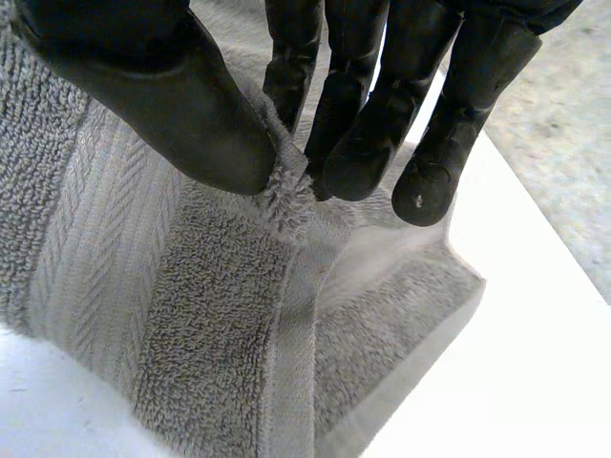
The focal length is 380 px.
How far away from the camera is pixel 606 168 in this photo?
48.5 cm

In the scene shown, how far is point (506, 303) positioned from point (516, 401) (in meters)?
0.095

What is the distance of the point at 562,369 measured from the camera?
33.5 centimetres

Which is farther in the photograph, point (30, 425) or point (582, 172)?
point (582, 172)

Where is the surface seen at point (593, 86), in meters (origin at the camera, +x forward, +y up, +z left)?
(0.480, 0.180, -0.376)

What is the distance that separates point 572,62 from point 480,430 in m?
0.494

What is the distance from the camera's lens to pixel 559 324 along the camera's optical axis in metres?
0.381

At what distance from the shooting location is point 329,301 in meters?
0.205

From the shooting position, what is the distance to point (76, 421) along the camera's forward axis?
0.127 m

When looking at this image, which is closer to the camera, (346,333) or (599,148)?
(346,333)

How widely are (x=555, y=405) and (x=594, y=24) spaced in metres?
0.464

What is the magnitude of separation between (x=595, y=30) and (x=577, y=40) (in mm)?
19

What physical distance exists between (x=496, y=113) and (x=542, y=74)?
73mm

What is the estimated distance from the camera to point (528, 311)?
14.13 inches

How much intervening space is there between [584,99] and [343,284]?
19.07 inches

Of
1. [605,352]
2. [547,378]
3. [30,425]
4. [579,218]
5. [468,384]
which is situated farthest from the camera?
[579,218]

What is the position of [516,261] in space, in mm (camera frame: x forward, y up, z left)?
(413, -40, -236)

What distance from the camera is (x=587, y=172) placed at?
1.640 feet

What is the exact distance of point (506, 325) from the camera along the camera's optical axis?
0.319m

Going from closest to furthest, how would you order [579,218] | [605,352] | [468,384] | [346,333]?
[346,333] < [468,384] < [605,352] < [579,218]

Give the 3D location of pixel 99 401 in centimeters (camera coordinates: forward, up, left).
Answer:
(13.3, -6.3, 7.2)

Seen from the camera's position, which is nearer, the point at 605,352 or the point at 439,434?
the point at 439,434

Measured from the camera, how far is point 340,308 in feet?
0.678
